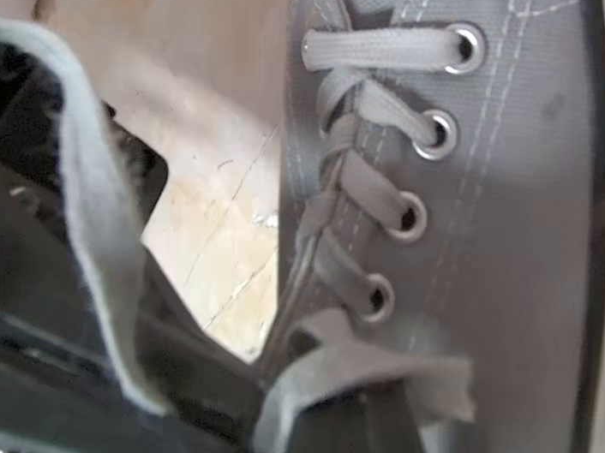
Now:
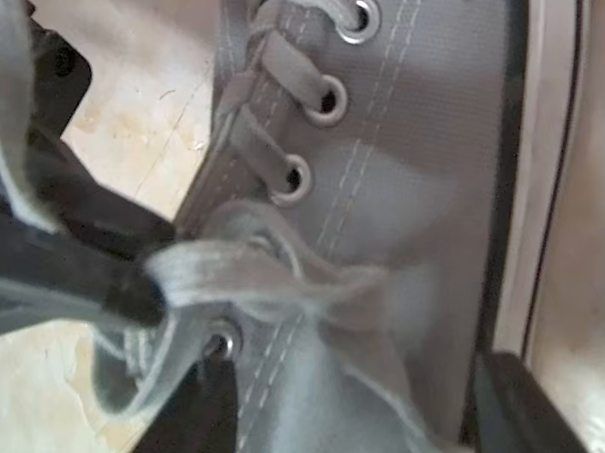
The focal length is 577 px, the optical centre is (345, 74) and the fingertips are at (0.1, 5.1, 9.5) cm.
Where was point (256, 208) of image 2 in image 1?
[346, 350]
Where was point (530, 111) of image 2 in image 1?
out of view
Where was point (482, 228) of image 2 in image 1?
[572, 358]
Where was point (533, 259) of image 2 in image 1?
out of view
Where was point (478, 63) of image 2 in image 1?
[563, 181]
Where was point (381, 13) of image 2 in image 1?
[459, 129]
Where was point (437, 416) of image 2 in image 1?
out of view
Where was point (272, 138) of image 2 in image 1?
[355, 262]
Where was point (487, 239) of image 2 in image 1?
[577, 370]
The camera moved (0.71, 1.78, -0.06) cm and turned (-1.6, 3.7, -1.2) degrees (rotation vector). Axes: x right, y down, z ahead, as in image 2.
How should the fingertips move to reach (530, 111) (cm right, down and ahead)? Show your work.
Same point in image 1: out of view, so can't triangulate
Depth: about 10.8 cm
Right of the camera = (x - centre x) * depth / focal length = (530 - 345) * 10.8 / 577 = 3.5 cm
Down from the camera = (y - centre y) * depth / focal length = (111 - 74) * 10.8 / 577 = 0.7 cm
From the fingertips = (right, down, depth) - fingertips = (3.5, 0.7, 10.8) - (0.1, 5.1, 9.5) = (3.4, -4.4, 1.3) cm
If I closed now, would that point be between the fingertips? no
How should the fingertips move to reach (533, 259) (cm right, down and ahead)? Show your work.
Same point in image 1: out of view, so can't triangulate
Depth: about 11.5 cm
Right of the camera: about 3.8 cm
Down from the camera: about 3.4 cm
From the fingertips = (right, down, depth) - fingertips = (3.8, 3.4, 11.5) - (0.1, 5.1, 9.5) = (3.7, -1.7, 2.0) cm
If I closed now, would that point be between the fingertips? no
